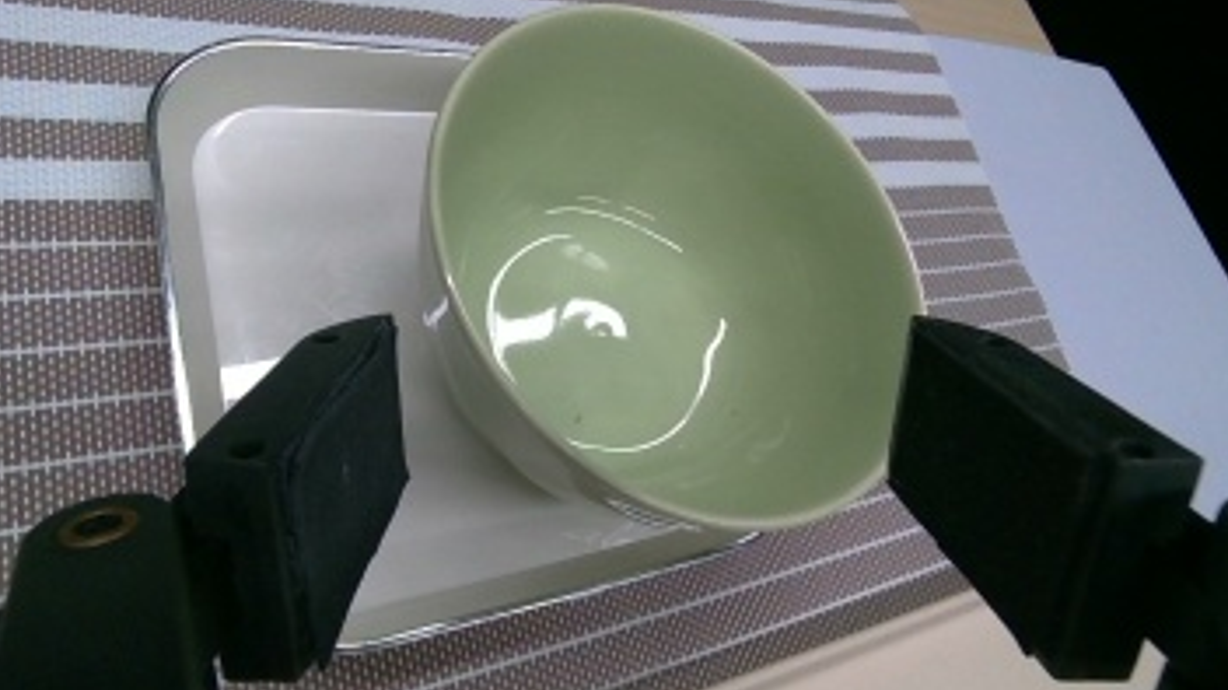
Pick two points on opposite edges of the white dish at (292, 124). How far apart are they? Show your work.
Actual span ≈ 15.7 cm
Edges: (207, 50), (534, 605)
Span in the image = √((534 − 207)² + (605 − 50)²) = 644 px
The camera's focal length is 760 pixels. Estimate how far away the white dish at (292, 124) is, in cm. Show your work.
Depth = focal length × actual span / span in the image = 760 × 15.7 / 644 = 18.5 cm
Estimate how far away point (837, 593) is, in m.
0.223
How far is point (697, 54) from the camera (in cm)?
18.7
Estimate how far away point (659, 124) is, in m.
0.200
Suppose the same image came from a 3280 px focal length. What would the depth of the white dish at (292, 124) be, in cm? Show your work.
Depth = focal length × actual span / span in the image = 3280 × 15.7 / 644 = 80.0 cm
